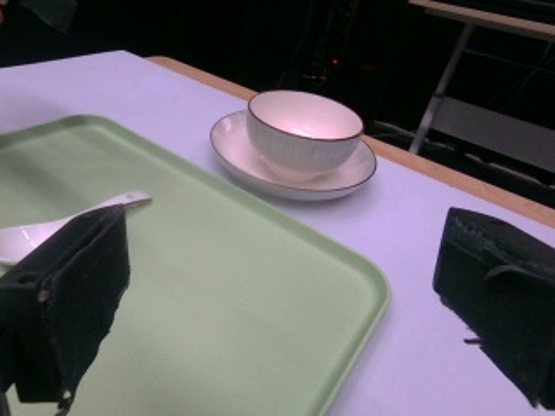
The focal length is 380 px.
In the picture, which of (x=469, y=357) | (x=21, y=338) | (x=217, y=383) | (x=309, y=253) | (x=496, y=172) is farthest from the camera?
(x=496, y=172)

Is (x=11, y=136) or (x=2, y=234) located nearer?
(x=2, y=234)

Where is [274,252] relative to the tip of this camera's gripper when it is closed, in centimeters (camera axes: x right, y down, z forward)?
(-0.1, 2.9, 19.4)

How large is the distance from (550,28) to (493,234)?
1.414m

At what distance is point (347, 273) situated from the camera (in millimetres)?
304

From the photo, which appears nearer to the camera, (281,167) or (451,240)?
(451,240)

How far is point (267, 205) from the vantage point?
0.338 meters

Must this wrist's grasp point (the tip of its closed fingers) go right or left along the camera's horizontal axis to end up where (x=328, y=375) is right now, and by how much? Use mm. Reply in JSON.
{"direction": "right", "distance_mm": 32}

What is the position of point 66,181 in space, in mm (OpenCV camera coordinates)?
(-192, -25, 327)

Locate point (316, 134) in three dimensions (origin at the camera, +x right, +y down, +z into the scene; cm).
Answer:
(4.1, -8.0, 41.3)

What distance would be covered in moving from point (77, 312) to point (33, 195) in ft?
0.957

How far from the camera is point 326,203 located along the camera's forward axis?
15.01 inches

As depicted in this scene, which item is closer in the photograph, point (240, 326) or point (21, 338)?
point (21, 338)

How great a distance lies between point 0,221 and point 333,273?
26.1 cm

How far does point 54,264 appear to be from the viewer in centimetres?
6.2

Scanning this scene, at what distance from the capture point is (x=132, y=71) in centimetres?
58.6

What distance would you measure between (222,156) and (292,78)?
5.643 feet

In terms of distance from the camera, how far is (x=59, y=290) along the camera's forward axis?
0.199ft

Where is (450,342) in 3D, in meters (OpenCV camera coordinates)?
(0.119, 0.093, 0.272)

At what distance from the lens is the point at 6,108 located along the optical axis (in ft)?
1.356

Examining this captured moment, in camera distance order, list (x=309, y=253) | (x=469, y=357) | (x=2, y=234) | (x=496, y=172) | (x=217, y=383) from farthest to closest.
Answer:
(x=496, y=172) → (x=309, y=253) → (x=469, y=357) → (x=2, y=234) → (x=217, y=383)

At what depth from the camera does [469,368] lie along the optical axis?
0.257 metres

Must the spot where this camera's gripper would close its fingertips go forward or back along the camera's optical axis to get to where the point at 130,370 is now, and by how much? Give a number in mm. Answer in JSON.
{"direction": "forward", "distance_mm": 91}

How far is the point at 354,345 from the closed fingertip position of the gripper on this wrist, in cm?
16.3

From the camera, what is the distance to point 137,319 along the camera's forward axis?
0.230 metres

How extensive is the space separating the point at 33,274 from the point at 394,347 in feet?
0.804

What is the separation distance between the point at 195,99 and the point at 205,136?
114 millimetres
